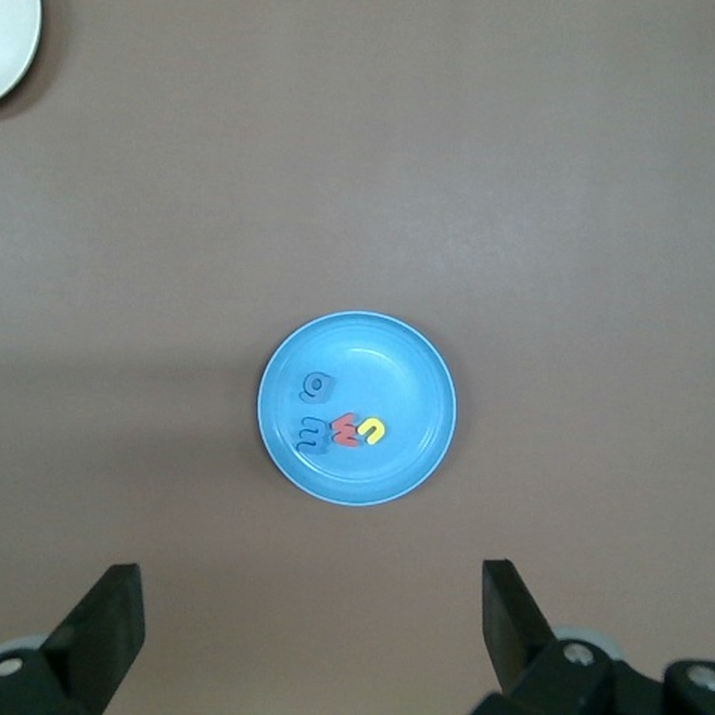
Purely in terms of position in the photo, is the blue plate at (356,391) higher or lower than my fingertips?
The blue plate at (356,391) is higher in the photo.
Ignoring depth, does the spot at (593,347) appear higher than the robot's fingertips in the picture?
Yes.
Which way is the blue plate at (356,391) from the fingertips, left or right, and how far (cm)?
2.0cm to the right, more or less.
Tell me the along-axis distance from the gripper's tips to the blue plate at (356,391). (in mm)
I'd say 424mm.
